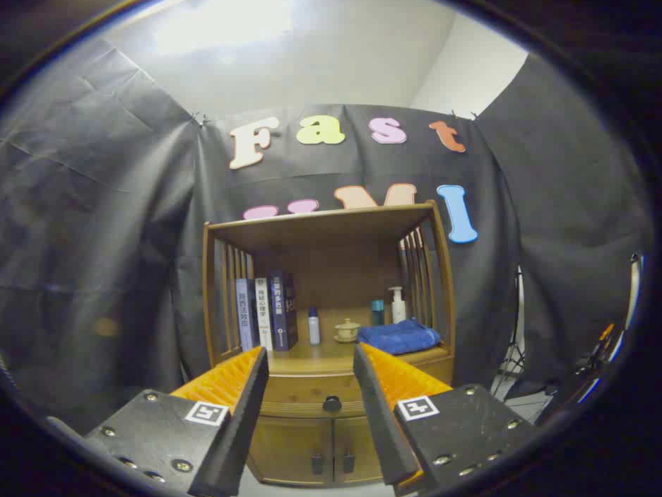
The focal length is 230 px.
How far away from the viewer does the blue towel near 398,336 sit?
50.1 cm
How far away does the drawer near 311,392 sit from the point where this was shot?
39.1 cm
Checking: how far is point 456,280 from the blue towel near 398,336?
54.3 cm
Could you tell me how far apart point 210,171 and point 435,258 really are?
114.3 cm
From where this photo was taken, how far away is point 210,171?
99.4 cm
